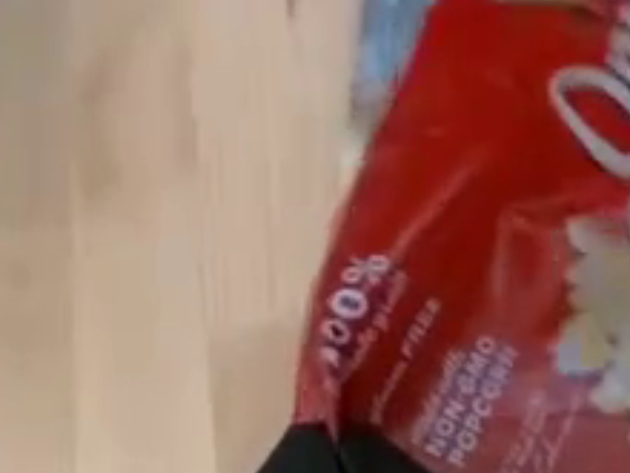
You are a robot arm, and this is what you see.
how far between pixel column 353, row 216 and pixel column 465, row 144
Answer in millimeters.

18 mm

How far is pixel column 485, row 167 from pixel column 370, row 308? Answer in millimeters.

25 mm

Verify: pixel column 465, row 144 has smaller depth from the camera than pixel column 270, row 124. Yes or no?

yes

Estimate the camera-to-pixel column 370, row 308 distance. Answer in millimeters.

112 mm

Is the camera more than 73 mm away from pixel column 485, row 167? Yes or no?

yes

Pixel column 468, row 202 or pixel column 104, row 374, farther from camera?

pixel column 104, row 374

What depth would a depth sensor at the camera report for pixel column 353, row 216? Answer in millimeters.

118 mm

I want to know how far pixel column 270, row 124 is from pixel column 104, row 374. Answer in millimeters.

82 mm

